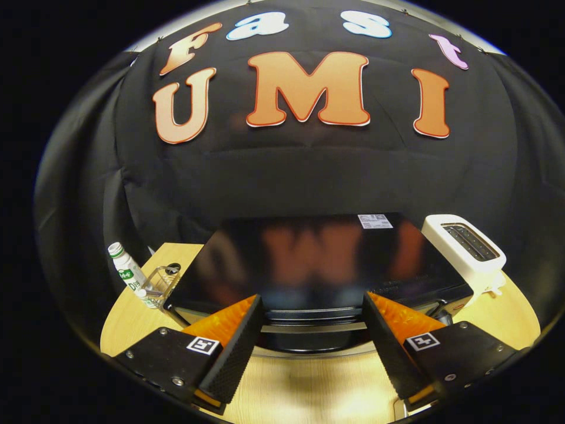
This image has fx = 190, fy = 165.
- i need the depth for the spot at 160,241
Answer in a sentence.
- The spot at 160,241 has a depth from the camera of 0.785 m.
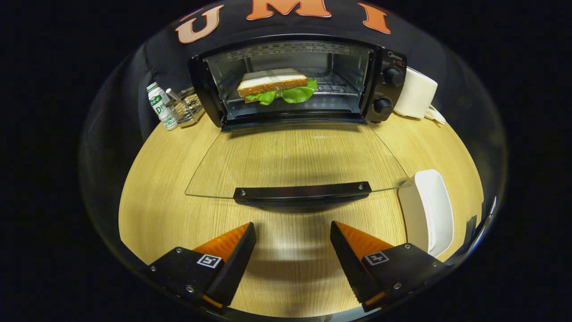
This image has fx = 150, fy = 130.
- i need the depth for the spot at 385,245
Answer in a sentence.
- The spot at 385,245 has a depth from the camera of 0.080 m.
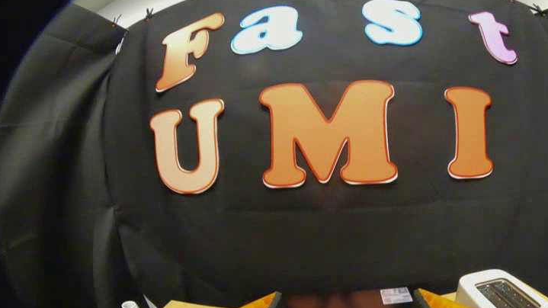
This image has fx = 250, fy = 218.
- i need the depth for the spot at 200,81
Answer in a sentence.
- The spot at 200,81 has a depth from the camera of 0.762 m.
